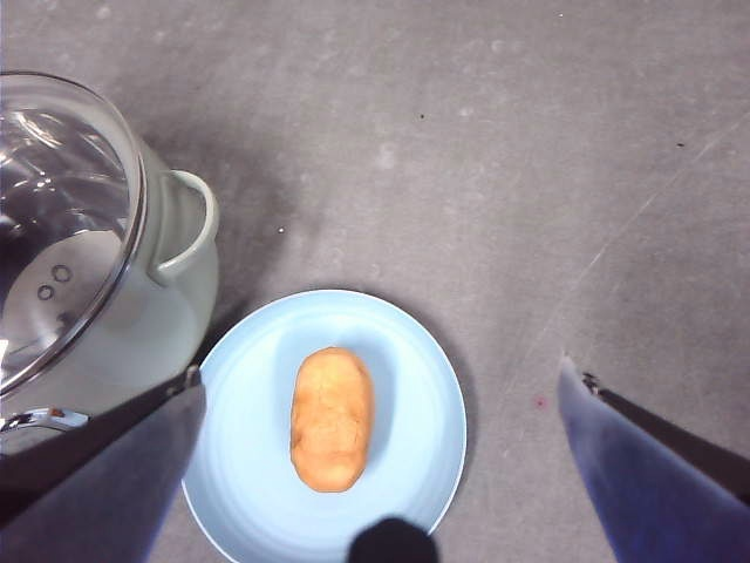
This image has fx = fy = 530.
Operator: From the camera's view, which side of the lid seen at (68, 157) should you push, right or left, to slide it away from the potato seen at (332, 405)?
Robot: right
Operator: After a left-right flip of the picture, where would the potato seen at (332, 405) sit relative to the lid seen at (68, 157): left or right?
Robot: left
